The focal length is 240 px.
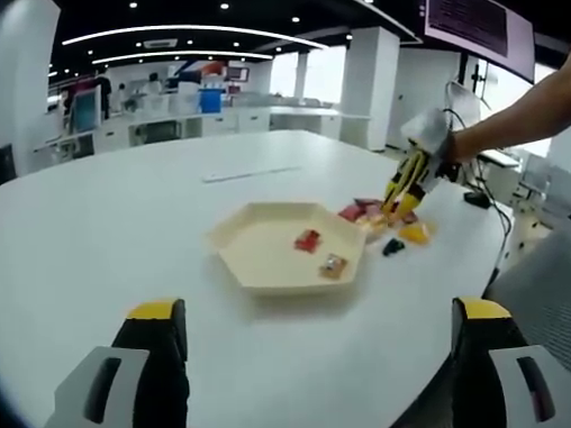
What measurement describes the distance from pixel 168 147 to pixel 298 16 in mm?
4592

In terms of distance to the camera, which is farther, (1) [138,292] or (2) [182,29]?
(2) [182,29]

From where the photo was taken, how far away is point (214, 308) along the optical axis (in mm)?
242

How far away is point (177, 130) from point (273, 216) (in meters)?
3.398

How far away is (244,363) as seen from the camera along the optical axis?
18.5cm

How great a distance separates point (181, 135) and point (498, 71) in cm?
533.1

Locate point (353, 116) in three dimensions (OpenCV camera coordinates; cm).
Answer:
(104.2, -153.6, 339.8)

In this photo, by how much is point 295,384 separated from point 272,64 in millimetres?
6442

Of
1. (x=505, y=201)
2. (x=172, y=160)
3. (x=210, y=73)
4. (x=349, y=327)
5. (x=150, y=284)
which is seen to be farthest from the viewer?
(x=210, y=73)

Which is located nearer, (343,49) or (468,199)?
(468,199)

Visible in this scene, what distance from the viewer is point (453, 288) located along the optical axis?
0.864 feet

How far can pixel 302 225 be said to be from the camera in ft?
1.316

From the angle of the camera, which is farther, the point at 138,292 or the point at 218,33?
the point at 218,33

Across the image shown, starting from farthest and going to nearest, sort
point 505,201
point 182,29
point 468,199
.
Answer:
point 182,29 → point 505,201 → point 468,199

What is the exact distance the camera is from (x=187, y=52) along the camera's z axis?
5086mm

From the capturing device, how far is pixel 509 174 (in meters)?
2.145

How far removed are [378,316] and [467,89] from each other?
1066 millimetres

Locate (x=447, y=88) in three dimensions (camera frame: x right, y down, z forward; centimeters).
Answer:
(63.3, -50.0, 68.2)

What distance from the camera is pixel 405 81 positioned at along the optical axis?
4.044 m

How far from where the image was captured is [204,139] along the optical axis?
1034 millimetres

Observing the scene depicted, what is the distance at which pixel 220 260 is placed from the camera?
317 mm

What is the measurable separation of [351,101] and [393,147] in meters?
1.460

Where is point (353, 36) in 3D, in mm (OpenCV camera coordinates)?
(1241, -3533, 3618)
